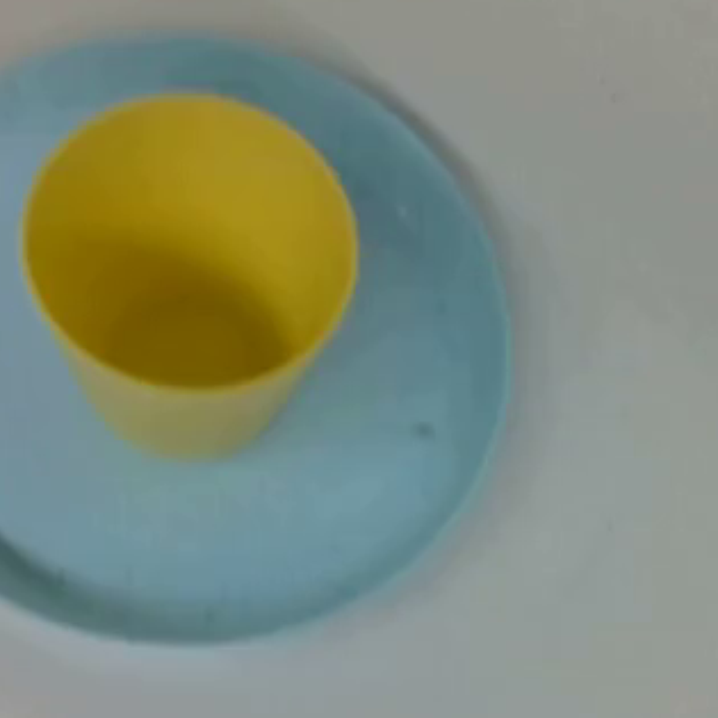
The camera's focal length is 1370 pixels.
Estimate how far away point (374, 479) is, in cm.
42.6
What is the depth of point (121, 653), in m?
0.399
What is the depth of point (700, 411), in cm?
45.3
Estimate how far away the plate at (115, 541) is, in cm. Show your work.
Real span ≈ 19.5 cm
Edges: (170, 37), (170, 641)
Apparent span = 641 - 37 = 604 px
Depth = focal length × real span / apparent span = 1370 × 19.5 / 604 = 44.2 cm
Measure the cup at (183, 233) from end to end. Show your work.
Real span ≈ 8.9 cm
Edges: (117, 108), (277, 411)
Apparent span = √((277 - 117)² + (411 - 108)²) = 343 px
